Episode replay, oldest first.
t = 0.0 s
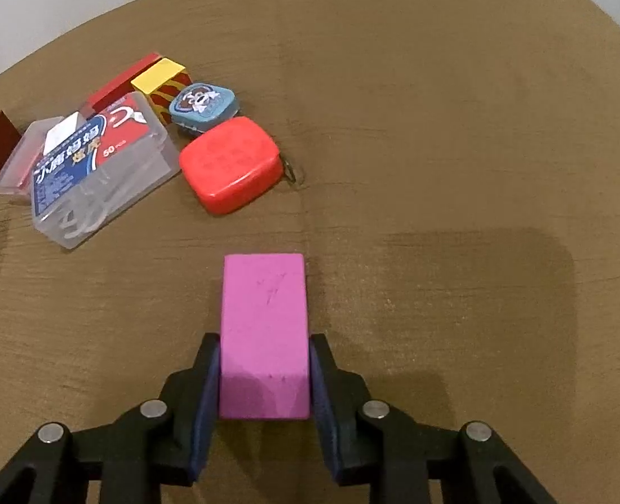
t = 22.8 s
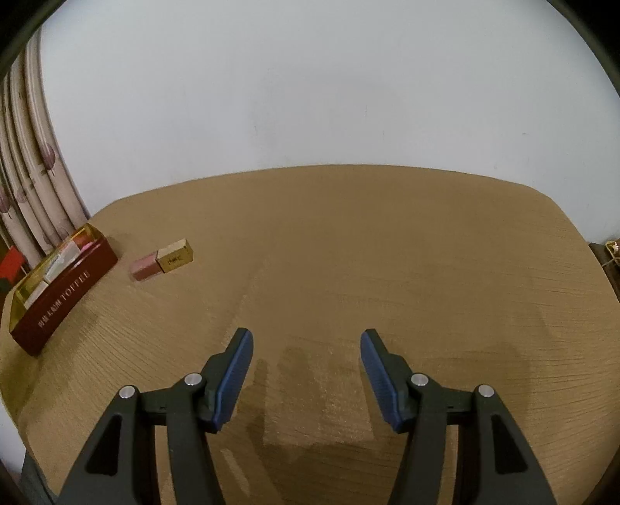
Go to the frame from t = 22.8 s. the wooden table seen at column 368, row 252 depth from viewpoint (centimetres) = 19.5
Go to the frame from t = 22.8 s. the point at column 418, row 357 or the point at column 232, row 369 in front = point at column 232, row 369
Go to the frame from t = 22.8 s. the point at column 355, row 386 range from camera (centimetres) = 12.3
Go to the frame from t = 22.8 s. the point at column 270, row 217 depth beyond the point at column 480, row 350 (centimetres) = 14.2
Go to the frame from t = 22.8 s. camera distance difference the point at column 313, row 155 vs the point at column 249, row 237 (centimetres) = 13.3
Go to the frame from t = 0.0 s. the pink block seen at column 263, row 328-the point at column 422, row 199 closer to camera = pink block seen at column 263, row 328
